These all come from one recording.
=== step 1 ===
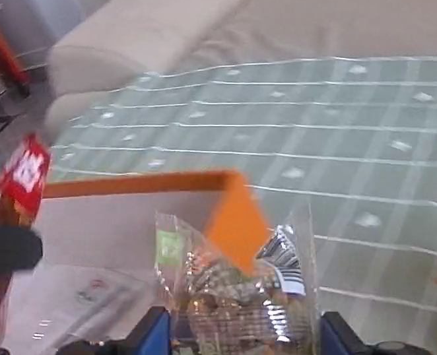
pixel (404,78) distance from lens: 53 cm.
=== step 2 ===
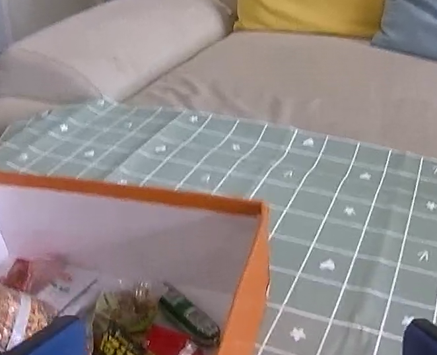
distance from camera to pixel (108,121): 79 cm.
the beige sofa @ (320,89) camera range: 84 cm.
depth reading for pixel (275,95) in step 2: 83 cm.
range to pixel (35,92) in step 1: 247 cm.
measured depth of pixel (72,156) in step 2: 70 cm.
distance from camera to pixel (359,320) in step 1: 33 cm.
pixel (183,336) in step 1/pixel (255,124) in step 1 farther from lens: Pixel (255,124) in step 1.
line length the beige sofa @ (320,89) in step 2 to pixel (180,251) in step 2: 50 cm.
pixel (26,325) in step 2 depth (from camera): 34 cm.
